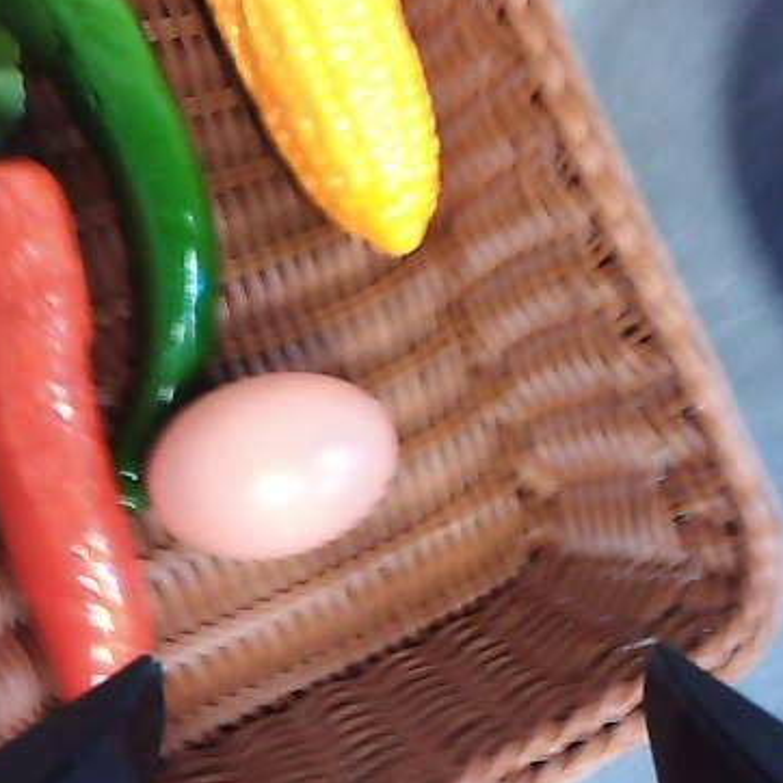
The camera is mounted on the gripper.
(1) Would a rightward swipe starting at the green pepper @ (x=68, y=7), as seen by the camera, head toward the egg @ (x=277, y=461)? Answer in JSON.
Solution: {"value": "yes"}
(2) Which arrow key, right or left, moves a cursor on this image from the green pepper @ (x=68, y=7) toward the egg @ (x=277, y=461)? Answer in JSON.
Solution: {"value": "right"}
